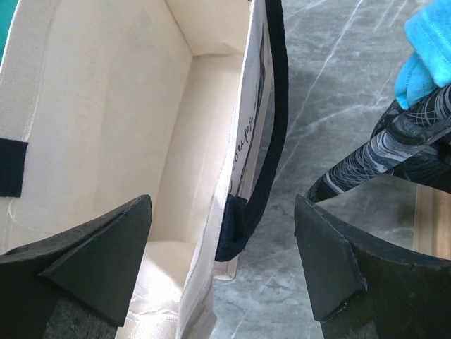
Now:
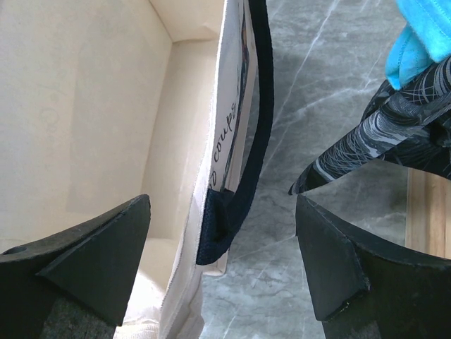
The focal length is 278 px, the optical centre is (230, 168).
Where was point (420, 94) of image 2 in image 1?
[422, 117]
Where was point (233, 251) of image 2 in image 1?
[243, 257]
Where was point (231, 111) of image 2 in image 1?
[248, 124]
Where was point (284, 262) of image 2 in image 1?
[292, 270]
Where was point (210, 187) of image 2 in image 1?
[229, 193]
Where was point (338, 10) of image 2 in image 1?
[352, 30]
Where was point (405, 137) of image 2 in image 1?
[410, 155]
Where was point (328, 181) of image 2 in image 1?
[338, 193]
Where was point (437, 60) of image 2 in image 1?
[441, 85]
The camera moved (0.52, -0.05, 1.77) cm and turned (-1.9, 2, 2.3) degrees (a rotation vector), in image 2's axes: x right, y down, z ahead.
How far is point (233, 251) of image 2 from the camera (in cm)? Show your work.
In image 1: (243, 257)
Lens distortion: small
With the camera's turn undone = (243, 257) rotated by (1.9, -2, -2.3) degrees = (237, 246)
Shift in y = 246 − 251 = -5 px, too small to triangulate
Depth by eye ≈ 36.4 cm
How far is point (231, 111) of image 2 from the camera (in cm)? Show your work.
In image 1: (248, 124)
Lens distortion: small
With the camera's turn undone = (248, 124) rotated by (1.9, -2, -2.3) degrees = (236, 114)
Shift in x = 236 − 231 = 5 px, too small to triangulate
Depth by eye ≈ 17.8 cm
